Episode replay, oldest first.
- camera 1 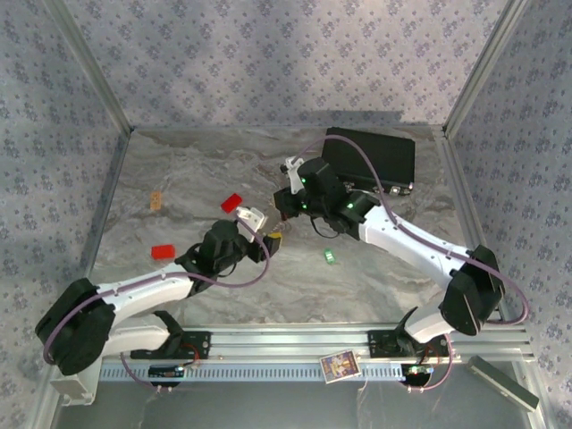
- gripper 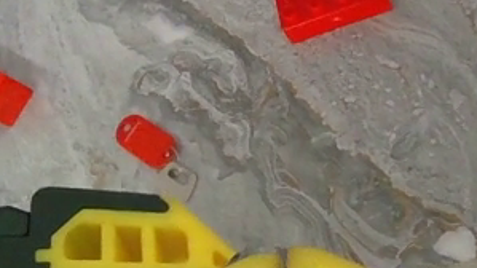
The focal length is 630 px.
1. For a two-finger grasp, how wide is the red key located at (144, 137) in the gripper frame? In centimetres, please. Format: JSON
{"result_cm": 2.4}
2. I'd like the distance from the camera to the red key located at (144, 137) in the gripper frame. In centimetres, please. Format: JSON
{"result_cm": 38.1}
